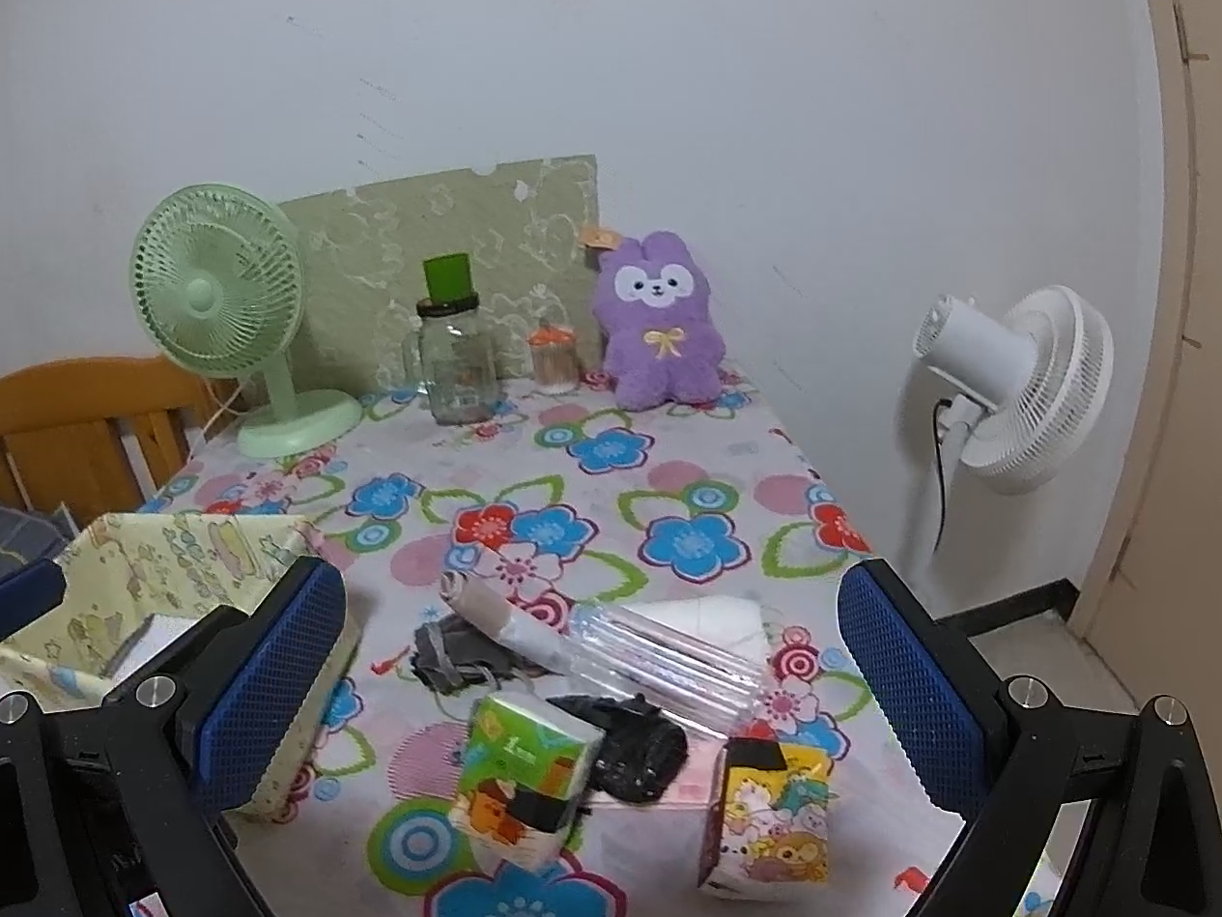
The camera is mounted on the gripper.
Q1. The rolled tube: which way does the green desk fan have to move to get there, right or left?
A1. Right

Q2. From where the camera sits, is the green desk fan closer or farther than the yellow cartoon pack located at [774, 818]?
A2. Farther

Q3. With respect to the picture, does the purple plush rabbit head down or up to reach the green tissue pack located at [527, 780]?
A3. Down

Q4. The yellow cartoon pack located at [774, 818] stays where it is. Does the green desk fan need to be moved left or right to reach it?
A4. Right

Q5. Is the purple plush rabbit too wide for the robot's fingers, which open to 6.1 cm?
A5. Yes

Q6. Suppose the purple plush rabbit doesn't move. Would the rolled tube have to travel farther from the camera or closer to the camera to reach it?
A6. Farther

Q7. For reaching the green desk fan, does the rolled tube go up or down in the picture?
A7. Up

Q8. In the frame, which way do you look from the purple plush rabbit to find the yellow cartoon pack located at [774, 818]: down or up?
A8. Down

